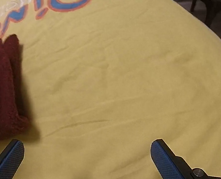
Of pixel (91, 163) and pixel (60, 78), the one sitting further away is pixel (60, 78).
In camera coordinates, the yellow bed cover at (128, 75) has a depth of 22.3cm.
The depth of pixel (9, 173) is 7.0cm.
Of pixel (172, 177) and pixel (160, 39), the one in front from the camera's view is pixel (172, 177).
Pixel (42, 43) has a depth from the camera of 26.5cm.
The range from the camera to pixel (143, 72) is 22.5cm.
